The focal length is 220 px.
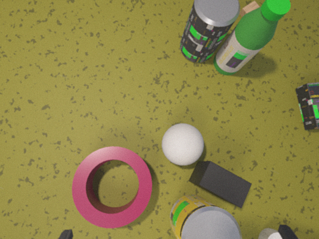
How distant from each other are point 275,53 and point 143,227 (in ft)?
1.324

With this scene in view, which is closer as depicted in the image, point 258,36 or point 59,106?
point 258,36

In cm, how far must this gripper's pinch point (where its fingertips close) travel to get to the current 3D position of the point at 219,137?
30.7

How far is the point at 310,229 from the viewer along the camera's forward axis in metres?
0.383

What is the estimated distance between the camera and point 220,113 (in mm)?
408

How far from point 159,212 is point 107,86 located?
0.767 feet

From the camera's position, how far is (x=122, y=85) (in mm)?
401

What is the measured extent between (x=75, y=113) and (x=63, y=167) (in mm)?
92

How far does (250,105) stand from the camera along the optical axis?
416 mm

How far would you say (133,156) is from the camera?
13.09 inches

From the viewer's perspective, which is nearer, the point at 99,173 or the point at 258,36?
the point at 258,36

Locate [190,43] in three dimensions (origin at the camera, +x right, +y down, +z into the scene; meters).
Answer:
(0.051, -0.126, 0.373)

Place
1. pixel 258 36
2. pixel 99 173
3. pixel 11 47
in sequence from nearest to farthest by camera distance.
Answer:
pixel 258 36 < pixel 99 173 < pixel 11 47

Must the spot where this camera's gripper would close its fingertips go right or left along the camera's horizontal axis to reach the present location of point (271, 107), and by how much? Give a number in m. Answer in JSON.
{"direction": "right", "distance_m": 0.203}

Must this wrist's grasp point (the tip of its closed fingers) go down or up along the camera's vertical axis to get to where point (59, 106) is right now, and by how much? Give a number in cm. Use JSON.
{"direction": "up", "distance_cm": 7.7}

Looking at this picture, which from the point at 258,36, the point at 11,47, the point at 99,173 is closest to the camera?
the point at 258,36

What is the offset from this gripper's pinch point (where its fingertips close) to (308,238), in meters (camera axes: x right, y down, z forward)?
(0.246, 0.148, 0.271)

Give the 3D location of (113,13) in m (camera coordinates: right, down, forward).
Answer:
(-0.088, -0.202, 0.427)

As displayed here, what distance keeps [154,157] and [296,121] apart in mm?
275

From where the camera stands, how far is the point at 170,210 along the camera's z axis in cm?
36.9

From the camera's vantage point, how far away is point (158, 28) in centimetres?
42.9

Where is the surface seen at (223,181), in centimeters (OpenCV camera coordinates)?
(9.0, 8.7, 31.5)

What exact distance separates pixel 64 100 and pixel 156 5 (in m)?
0.253

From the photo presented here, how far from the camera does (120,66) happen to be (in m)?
0.408

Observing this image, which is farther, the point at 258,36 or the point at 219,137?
the point at 219,137

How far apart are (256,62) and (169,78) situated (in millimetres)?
175

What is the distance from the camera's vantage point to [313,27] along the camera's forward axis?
461mm
